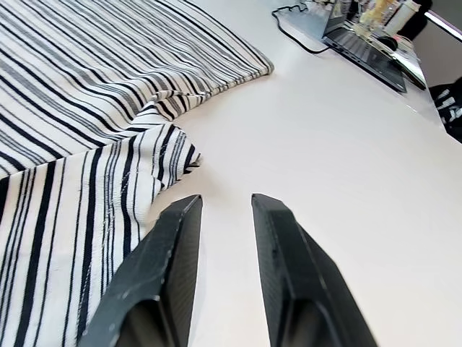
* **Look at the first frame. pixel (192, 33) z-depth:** 0.312m
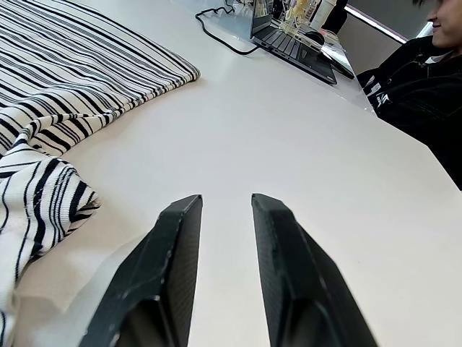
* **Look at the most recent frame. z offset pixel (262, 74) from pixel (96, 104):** 0.232m
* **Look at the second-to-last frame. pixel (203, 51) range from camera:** 0.293m
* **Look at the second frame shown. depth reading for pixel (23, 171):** 0.105m
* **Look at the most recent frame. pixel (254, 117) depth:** 0.293m
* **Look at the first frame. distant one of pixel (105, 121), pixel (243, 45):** pixel (243, 45)
